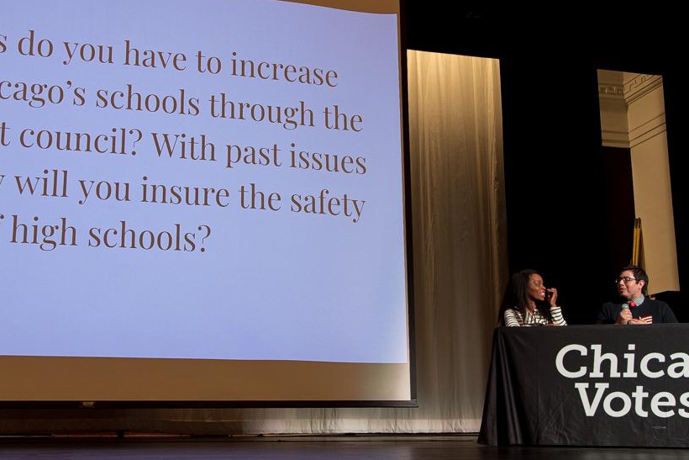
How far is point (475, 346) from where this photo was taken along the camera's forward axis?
6.10 metres

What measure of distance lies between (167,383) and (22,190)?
1066mm

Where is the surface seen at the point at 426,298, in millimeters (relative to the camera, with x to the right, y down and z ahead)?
(560, 473, 6042)

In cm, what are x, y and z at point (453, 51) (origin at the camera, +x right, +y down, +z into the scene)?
(75, -123, 608)

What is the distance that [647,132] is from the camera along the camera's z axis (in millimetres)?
6896

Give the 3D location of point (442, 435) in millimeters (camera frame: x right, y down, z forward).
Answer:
(619, 1301, 5584)

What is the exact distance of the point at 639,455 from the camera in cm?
251

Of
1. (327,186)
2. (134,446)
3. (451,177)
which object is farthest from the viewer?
(451,177)

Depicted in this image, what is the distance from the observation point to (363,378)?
420cm

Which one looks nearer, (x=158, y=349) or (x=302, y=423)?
(x=158, y=349)

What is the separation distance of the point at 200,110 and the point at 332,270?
98cm

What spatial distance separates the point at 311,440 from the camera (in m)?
4.66

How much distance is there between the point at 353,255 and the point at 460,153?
2.31 m

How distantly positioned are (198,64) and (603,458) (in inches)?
105

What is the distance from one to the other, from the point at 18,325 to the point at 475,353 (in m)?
3.33

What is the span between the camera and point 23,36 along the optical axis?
394 centimetres

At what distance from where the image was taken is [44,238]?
12.4 ft

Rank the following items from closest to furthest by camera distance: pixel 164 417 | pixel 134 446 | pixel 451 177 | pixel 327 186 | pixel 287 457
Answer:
1. pixel 287 457
2. pixel 134 446
3. pixel 327 186
4. pixel 164 417
5. pixel 451 177

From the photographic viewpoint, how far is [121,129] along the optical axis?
12.9 feet

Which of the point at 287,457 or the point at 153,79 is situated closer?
the point at 287,457

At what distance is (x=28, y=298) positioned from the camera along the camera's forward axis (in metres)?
3.74

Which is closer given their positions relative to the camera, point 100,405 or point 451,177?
point 100,405

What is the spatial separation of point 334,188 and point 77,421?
1988 millimetres
